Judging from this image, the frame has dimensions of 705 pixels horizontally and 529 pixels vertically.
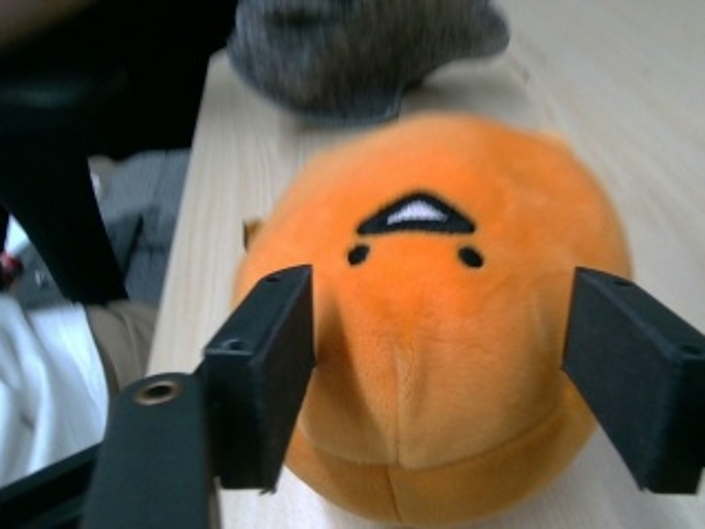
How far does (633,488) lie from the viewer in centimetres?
15.2

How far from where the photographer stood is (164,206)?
5.109ft

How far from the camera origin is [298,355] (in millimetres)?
83

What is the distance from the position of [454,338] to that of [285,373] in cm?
3.0

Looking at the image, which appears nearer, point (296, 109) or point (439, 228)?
point (439, 228)

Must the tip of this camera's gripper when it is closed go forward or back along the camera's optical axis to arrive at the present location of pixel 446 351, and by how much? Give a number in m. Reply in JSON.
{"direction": "back", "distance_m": 0.028}

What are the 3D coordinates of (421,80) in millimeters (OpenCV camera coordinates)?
(56, -148, 382)

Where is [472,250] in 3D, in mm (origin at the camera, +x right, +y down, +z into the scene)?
(24, -3, 93)

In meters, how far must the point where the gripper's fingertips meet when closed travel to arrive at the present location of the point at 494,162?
0.046

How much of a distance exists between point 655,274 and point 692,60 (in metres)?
0.233

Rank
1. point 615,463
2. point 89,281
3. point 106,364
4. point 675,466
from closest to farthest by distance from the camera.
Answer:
point 675,466 → point 615,463 → point 106,364 → point 89,281

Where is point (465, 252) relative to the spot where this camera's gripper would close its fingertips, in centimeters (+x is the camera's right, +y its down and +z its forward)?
(0.4, -0.9, -1.8)

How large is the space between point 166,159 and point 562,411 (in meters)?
1.850

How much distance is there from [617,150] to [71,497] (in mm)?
309

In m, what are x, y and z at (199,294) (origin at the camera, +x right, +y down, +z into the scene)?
(-0.080, 0.016, 0.261)

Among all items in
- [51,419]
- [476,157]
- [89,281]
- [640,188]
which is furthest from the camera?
[89,281]

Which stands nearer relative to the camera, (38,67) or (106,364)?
(106,364)

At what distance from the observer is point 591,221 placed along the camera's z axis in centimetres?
11.7

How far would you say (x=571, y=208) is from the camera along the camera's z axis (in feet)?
0.393

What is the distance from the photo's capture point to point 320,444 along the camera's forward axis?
9.2 cm

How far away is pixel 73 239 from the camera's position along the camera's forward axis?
49.8cm

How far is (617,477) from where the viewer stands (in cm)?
15.6

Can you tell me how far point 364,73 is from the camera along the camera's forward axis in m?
0.332

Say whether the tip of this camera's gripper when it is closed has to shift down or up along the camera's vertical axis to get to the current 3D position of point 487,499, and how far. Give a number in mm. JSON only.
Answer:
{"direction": "down", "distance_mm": 42}

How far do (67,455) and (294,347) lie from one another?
0.282 meters

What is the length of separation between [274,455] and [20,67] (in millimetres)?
434

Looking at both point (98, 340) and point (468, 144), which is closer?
point (468, 144)
